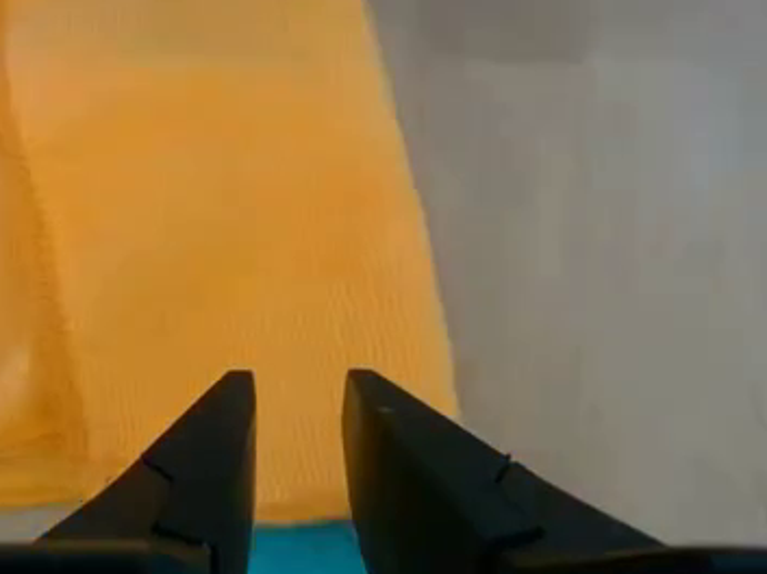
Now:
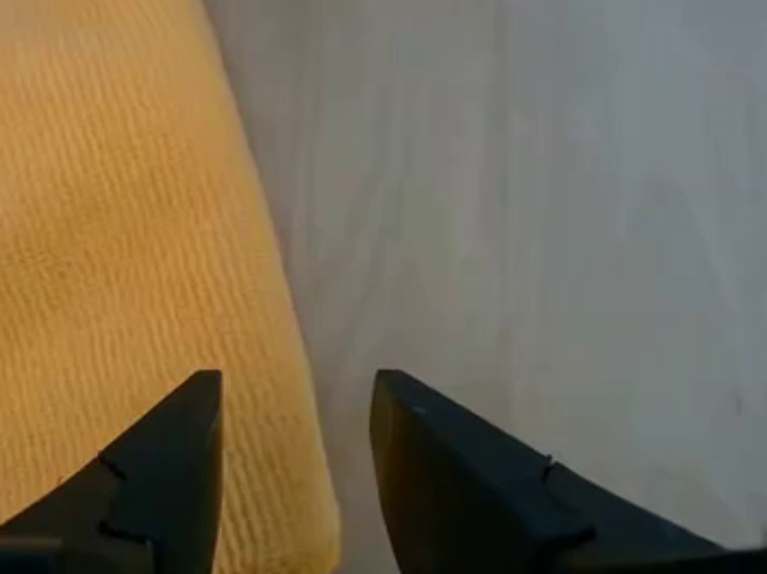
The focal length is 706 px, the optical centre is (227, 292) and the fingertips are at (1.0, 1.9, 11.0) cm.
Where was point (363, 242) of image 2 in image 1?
[466, 254]
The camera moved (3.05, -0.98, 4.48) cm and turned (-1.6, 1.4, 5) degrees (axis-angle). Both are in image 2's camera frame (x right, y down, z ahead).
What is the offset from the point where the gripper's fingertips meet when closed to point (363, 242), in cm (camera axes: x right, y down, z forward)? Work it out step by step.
In image 1: (466, 254)
Lens distortion: small
With the camera's turn undone = (466, 254) rotated by (1.6, -1.4, -5) degrees = (442, 215)
Disparity in x = 442 - 363 = 79 px
Pixels from centre = 442 - 227 = 215 px
Depth = (focal length * move right - pixels from centre * move ahead) / disparity = (706 * 3.05 - 215 * 4.48) / 79 = (2153.3 - 963.2) / 79 = 1190.1 / 79 = 15.1 cm
Right of the camera = (x - centre x) * depth / focal length = (363 - 227) * 15.1 / 706 = 2.9 cm
Down from the camera = (y - centre y) * depth / focal length = (242 - 292) * 15.1 / 706 = -1.1 cm
From the fingertips = (right, down, depth) - fingertips = (2.9, -1.1, 15.1) - (1.0, 1.9, 11.0) = (1.9, -3.0, 4.1) cm
Between the fingers? no
